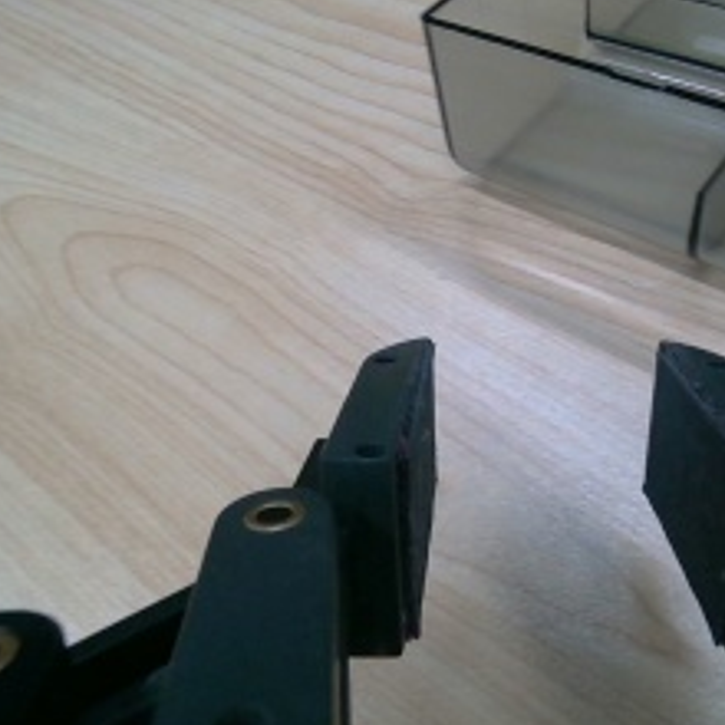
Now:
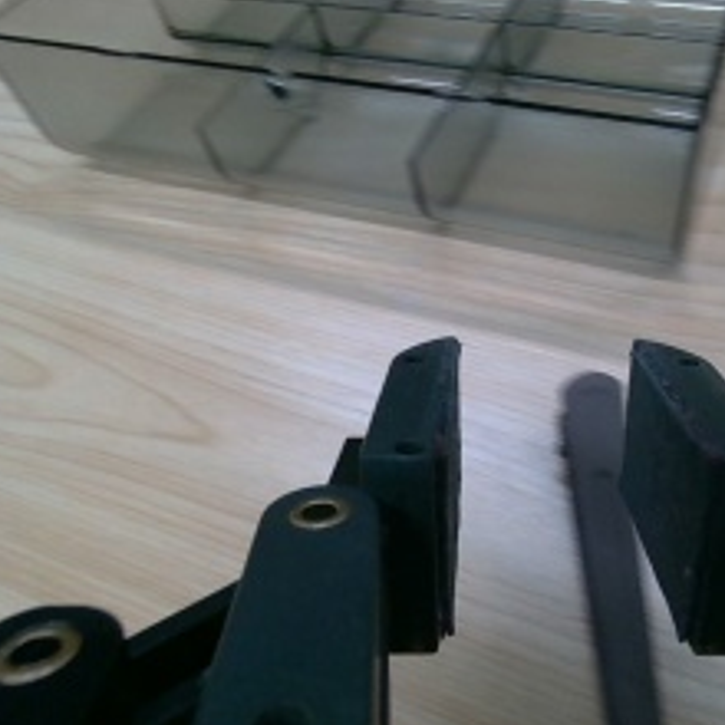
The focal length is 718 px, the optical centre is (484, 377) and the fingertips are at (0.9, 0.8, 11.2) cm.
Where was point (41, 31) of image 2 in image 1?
[486, 22]
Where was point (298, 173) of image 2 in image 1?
out of view
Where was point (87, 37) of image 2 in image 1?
[519, 32]
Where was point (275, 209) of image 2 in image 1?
out of view
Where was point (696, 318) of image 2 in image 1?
out of view
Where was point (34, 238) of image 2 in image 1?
[412, 274]
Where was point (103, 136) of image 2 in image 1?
[495, 151]
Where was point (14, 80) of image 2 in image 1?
[441, 77]
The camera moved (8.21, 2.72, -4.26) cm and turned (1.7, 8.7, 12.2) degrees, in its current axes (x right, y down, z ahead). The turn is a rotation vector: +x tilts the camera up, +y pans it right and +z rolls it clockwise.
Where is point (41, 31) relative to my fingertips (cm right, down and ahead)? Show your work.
Same point in image 1: (486, 22)
Lens distortion: small
Corrected for the turn = (486, 22) rotated by (-1.7, -8.7, -12.2) degrees = (304, 61)
Shift in x = 304 - 41 = 263 px
Pixels from centre = 304 - 484 = -180 px
Depth = (focal length · move right - pixels from centre · move ahead) / shift = (718 · 8.21 - (-180) · (-4.26)) / 263 = (5894.78 - 766.8) / 263 = 5127.98 / 263 = 19.5 cm
Right of the camera ≈ -12.2 cm
Down from the camera ≈ -9.5 cm
Offset = (right, down, depth) - fingertips = (-12.2, -9.5, 19.5) - (0.9, 0.8, 11.2) = (-13.1, -10.3, 8.3) cm
Would closing now pinch that exact spot? no
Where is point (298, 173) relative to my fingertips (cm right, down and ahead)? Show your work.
Same point in image 1: out of view, so can't triangulate
Depth by eye ≈ 18.7 cm
Right of the camera = (x - centre x) · depth / focal length = (298 - 484) · 18.7 / 718 = -4.8 cm
Down from the camera = (y - centre y) · depth / focal length = (173 - 377) · 18.7 / 718 = -5.3 cm
Offset = (right, down, depth) - fingertips = (-4.8, -5.3, 18.7) - (0.9, 0.8, 11.2) = (-5.7, -6.1, 7.5) cm
Would closing now pinch that exact spot? no
